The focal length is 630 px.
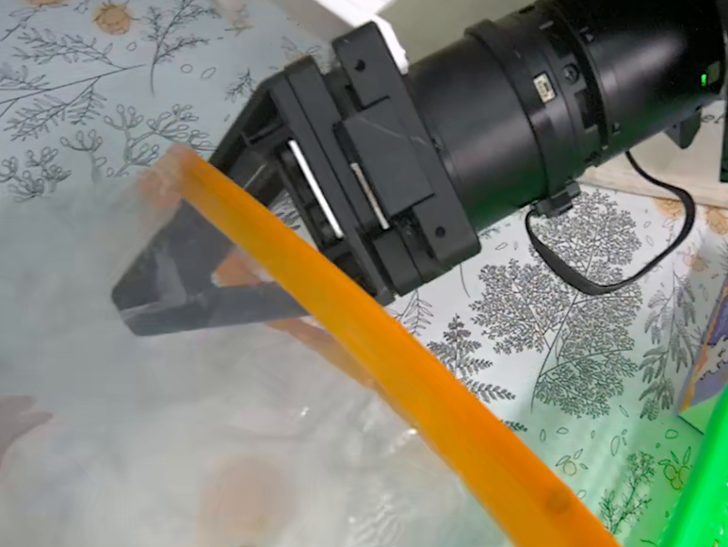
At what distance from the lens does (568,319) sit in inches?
14.33

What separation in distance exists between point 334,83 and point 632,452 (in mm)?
257

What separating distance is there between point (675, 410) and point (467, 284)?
14.3 cm

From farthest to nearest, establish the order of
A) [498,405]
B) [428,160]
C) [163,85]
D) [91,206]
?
[163,85] > [91,206] > [498,405] > [428,160]

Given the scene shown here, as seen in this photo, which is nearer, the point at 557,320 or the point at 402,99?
the point at 402,99

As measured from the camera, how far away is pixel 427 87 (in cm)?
18.2

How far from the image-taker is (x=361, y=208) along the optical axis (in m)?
0.18

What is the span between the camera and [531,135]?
0.591ft

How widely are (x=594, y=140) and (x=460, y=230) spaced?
0.05 m

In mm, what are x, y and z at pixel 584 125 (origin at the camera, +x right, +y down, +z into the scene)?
(66, -41, 182)

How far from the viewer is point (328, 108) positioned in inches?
7.05

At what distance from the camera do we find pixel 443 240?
0.577 ft

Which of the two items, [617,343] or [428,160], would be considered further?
[617,343]

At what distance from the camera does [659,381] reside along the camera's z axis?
35.1 centimetres

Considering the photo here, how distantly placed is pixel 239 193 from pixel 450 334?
0.629 feet

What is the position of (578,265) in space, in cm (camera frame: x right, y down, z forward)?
(13.7, -0.5, 38.3)

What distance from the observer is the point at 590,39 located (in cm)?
17.7
